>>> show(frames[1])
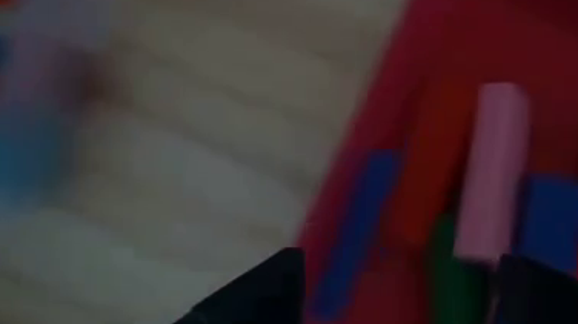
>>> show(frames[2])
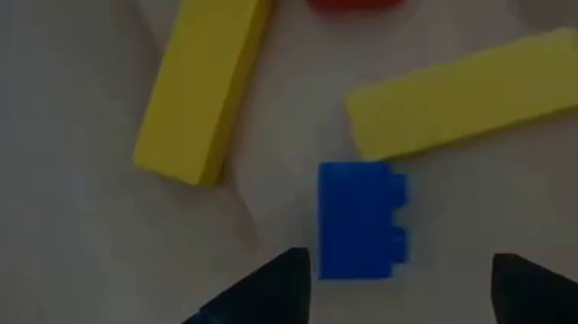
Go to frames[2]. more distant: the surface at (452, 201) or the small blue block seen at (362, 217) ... surface at (452, 201)
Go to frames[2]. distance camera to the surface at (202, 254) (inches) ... 6.9
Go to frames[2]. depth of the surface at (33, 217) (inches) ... 7.5
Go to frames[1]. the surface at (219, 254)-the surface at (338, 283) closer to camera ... surface at (338, 283)
